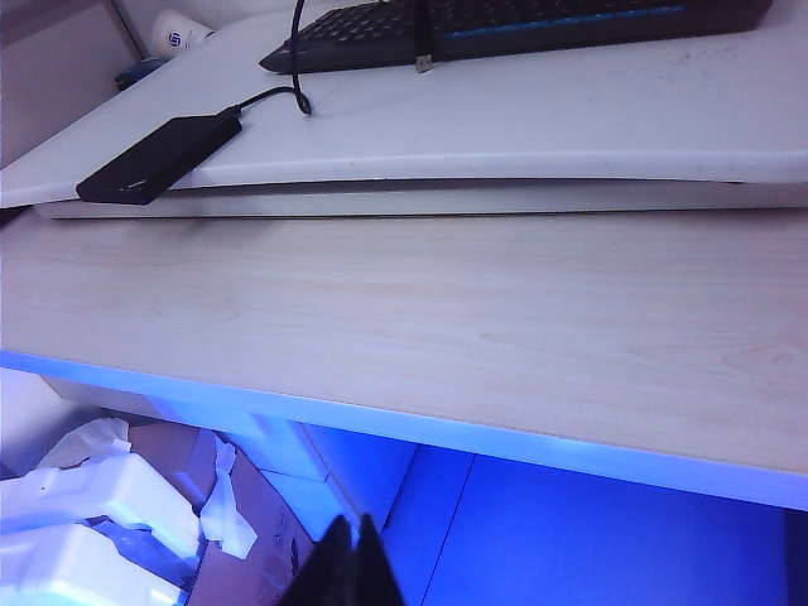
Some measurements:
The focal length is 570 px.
Query: What's the straight-line gap from fingertip to the portable hard drive at (162, 157) in millimetres? Leave out the unit.
Result: 428
Query: In a straight line, how far is the raised white platform at (529, 125) from the fingertips in millimetres? Leave out the unit.
Result: 305
